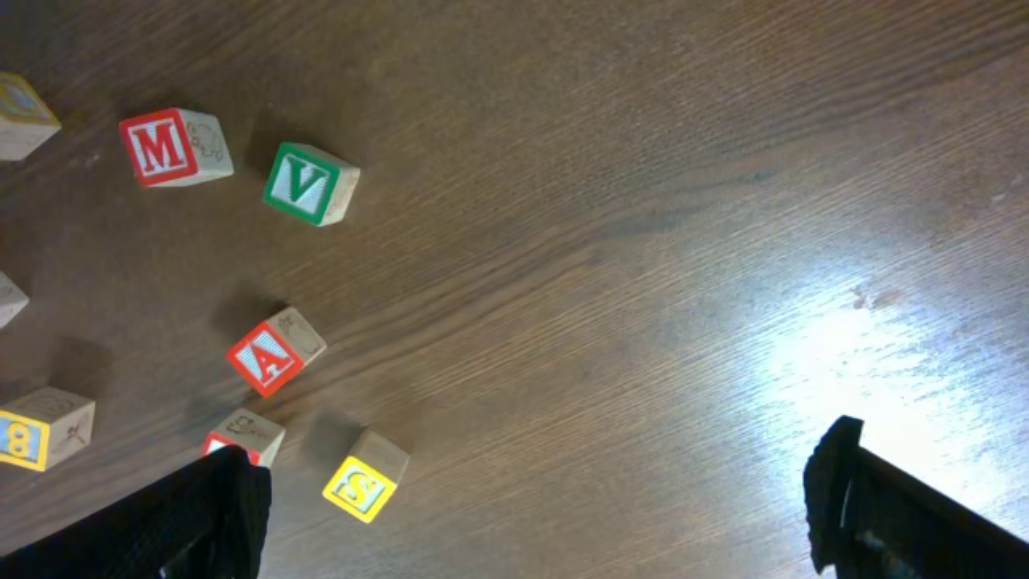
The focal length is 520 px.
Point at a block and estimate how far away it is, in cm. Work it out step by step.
Pixel: (172, 137)
Opposite edges: (167, 110), (186, 185)
Size in the image = √((186 - 167)² + (185 - 110)²) = 77 px
True size ≈ 3.4 cm
Depth = focal length · true size / size in the image = 520 · 3.4 / 77 = 23.0 cm
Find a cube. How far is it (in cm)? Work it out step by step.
Pixel: (49, 418)
Opposite edges: (47, 388), (47, 468)
Size in the image = 468 - 388 = 80 px
True size ≈ 4.5 cm
Depth = focal length · true size / size in the image = 520 · 4.5 / 80 = 29.2 cm
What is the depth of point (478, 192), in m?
0.268
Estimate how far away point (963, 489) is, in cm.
29.7
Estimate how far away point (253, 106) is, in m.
0.263
